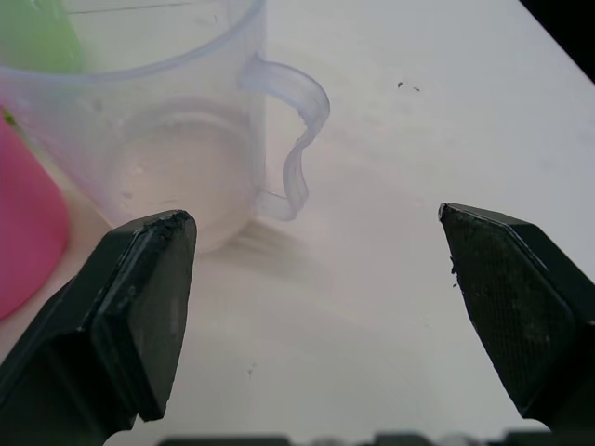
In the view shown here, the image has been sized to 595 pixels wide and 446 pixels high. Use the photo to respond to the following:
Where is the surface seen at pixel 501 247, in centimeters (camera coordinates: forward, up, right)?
(7.2, -0.6, 4.1)

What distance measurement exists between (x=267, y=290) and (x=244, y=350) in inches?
1.02

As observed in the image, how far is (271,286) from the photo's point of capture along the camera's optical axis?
0.154m

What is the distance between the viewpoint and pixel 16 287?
0.132 m

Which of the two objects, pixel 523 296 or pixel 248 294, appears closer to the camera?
pixel 523 296

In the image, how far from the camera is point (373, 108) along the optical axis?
21.6cm

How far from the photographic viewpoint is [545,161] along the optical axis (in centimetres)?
20.3

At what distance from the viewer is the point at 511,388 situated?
0.234 ft

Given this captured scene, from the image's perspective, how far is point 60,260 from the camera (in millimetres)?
150

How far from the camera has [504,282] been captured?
7.2 cm

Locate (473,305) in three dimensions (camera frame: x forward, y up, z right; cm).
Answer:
(8.5, -2.0, 4.1)

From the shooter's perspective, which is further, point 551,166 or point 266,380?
point 551,166

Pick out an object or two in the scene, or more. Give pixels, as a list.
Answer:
- clear plastic cup (176, 139)

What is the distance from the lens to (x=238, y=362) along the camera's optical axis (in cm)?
13.7

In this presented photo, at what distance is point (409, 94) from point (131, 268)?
210 millimetres

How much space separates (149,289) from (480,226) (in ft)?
0.228

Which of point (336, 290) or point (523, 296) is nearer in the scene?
point (523, 296)

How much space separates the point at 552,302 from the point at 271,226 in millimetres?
121
